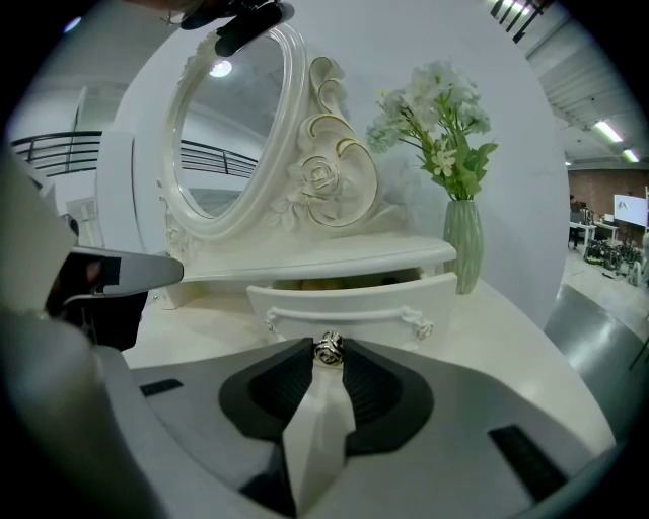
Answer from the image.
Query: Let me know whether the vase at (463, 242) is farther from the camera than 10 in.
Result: nope
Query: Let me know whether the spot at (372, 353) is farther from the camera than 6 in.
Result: nope
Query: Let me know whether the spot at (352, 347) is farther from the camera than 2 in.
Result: yep
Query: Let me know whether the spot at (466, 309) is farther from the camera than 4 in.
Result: yep
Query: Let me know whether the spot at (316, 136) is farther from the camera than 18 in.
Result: nope
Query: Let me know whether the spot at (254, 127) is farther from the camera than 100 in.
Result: yep
